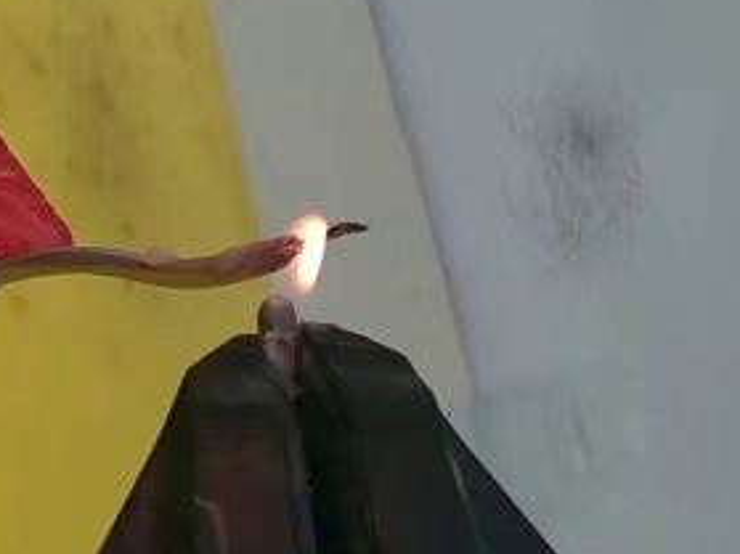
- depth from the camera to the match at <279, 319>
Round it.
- 10 cm
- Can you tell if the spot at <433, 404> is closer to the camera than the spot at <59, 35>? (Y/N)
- Y
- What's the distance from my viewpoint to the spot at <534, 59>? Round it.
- 64 cm
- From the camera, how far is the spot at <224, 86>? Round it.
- 44 cm
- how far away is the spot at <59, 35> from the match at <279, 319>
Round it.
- 27 cm
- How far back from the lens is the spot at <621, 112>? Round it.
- 62 cm
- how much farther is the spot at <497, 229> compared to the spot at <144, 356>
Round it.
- 31 cm
